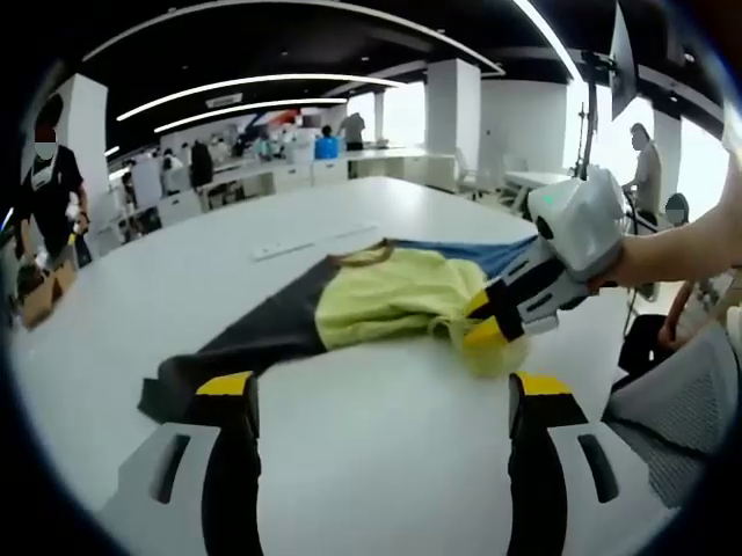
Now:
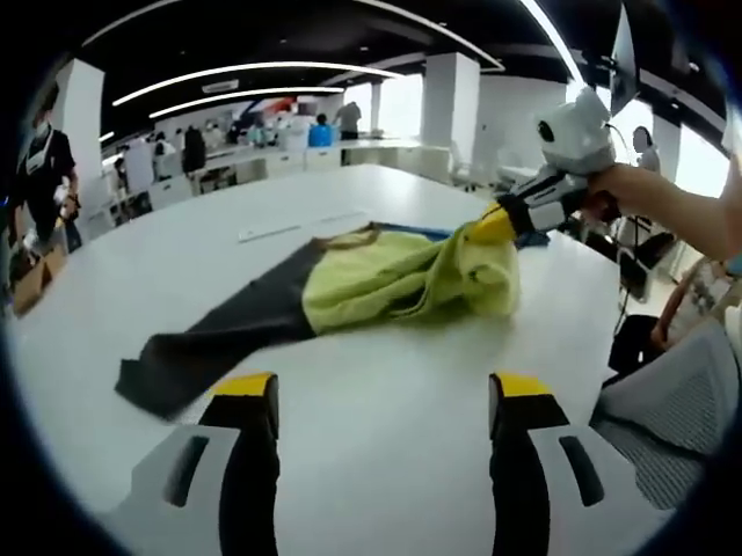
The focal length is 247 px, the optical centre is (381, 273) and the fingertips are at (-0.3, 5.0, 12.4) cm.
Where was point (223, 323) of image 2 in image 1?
[238, 340]
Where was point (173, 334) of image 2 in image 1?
[191, 355]
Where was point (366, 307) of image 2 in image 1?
[381, 324]
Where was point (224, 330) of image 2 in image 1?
[239, 347]
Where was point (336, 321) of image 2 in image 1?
[351, 337]
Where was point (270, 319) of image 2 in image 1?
[284, 335]
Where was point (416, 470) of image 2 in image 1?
[434, 473]
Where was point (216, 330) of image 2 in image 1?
[231, 347]
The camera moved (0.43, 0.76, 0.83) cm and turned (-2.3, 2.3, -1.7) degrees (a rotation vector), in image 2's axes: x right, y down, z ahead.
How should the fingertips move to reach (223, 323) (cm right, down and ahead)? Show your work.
Match in image 1: (238, 340)
Lens distortion: too large to triangulate
Depth by eye ≈ 24.0 cm
Right of the camera ≈ -18.4 cm
Down from the camera ≈ 5.9 cm
Offset = (right, down, depth) − fingertips = (-18.4, 5.9, 24.0) − (-0.3, 5.0, 12.4) = (-18.1, 0.9, 11.6) cm
Is that point where the fingertips would close? no
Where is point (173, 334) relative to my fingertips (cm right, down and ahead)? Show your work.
Match in image 1: (191, 355)
Lens distortion: too large to triangulate
Depth by eye ≈ 20.5 cm
Right of the camera ≈ -24.4 cm
Down from the camera ≈ 7.2 cm
Offset = (right, down, depth) − fingertips = (-24.4, 7.2, 20.5) − (-0.3, 5.0, 12.4) = (-24.1, 2.2, 8.1) cm
Is that point where the fingertips would close? no
